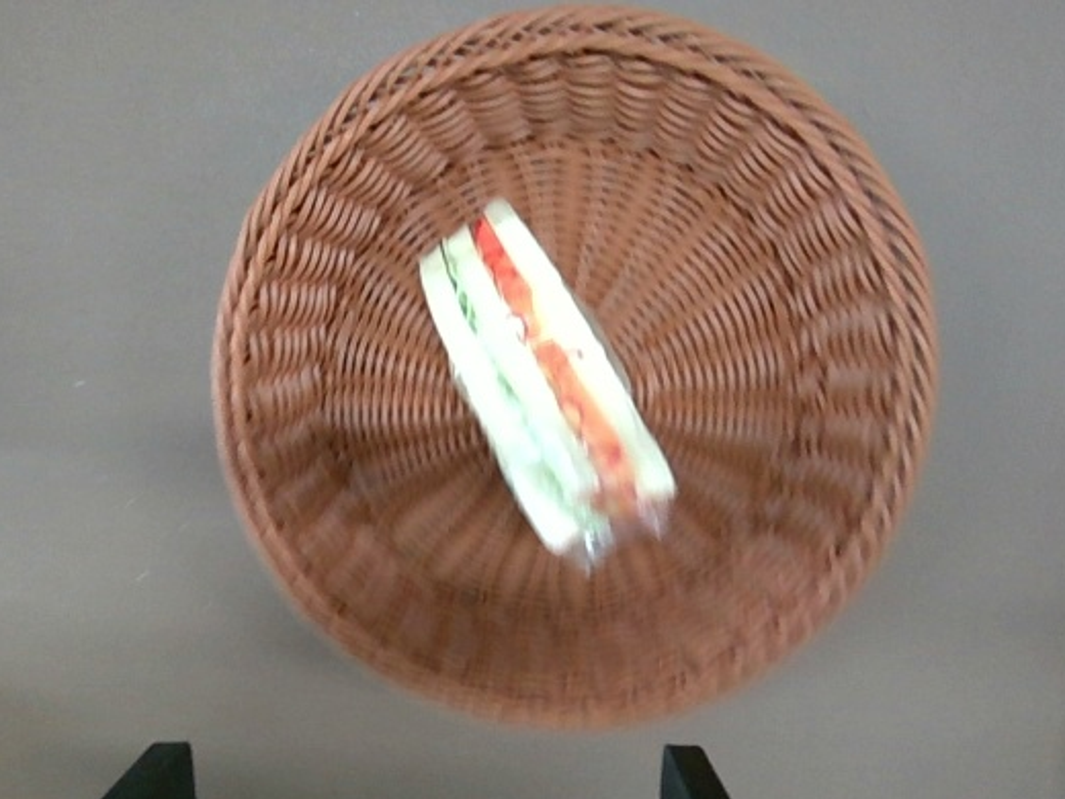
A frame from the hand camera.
Can I get the width of the basket (cm)? Tell me briefly. 28.7 cm wide.
Please identify which of the basket and the sandwich is nearest the camera. Answer in a sentence. That would be the sandwich.
